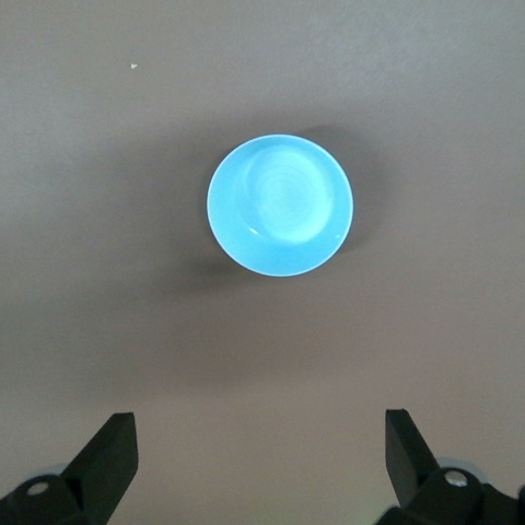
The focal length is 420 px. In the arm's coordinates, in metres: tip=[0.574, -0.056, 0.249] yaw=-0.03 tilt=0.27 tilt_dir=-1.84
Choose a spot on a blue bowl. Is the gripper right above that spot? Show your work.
Blue bowl: pixel (280, 194)
Going straight down, the gripper lands at: (292, 229)
Offset right in the image ~ -0.011 m
Offset up in the image ~ 0.034 m
Image right, in the arm's axes = (cos(yaw), sin(yaw)) = (cos(-0.03), sin(-0.03)) = (1.000, -0.030)
Image up, in the arm's axes = (-sin(yaw), cos(yaw)) = (0.030, 1.000)
Move = offset right * image right + offset up * image up = -0.011 * (1.000, -0.030) + 0.034 * (0.030, 1.000) = (-0.010, 0.034) m
New position = tip + move = (0.574, -0.056) + (-0.010, 0.034) = (0.564, -0.022) m
Length of the move = sqrt((-0.010)**2 + 0.034**2) = 0.035 m
Lined up (within 0.02 m)? 0.035 >= 0.02, so no
